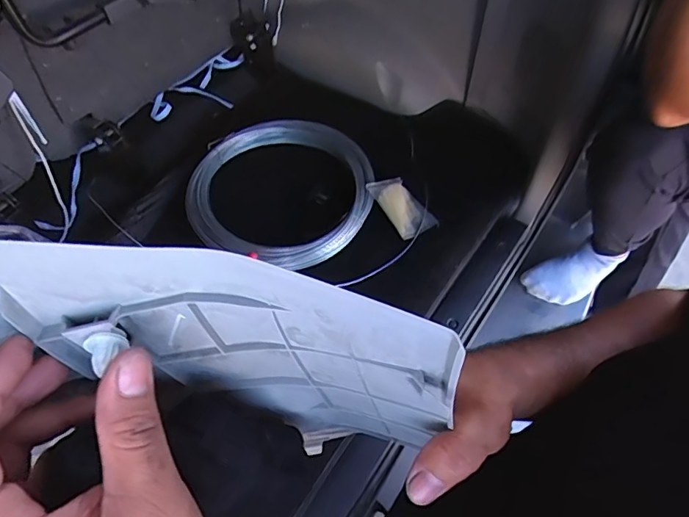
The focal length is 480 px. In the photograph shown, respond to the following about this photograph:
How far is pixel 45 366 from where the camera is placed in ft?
0.687

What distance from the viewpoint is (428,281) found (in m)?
0.965

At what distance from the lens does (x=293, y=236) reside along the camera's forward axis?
115.5 cm

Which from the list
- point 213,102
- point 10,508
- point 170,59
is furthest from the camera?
point 213,102

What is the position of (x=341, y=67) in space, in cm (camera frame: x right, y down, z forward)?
(-0.7, -50.9, 128.3)

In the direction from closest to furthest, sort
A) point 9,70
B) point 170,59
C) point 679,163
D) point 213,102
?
point 679,163 < point 9,70 < point 170,59 < point 213,102

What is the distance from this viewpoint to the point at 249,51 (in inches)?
52.76

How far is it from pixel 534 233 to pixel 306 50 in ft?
2.540

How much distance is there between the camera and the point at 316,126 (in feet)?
3.788

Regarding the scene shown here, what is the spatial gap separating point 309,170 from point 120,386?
0.989m

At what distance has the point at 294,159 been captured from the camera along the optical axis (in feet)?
3.768

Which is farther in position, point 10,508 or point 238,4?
point 238,4

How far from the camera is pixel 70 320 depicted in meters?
0.204

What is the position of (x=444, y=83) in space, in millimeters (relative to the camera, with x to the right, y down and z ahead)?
(271, -478, 1316)

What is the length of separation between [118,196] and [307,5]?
749mm

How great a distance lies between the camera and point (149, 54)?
3.683 feet

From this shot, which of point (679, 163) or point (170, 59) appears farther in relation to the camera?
point (170, 59)

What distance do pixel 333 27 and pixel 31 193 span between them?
0.897m

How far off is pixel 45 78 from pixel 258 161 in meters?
0.450

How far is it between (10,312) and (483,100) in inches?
52.53

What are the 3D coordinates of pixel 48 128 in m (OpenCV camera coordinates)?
(-0.625, -0.274, 1.019)

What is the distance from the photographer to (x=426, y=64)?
1297 mm

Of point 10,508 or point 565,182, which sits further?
point 565,182
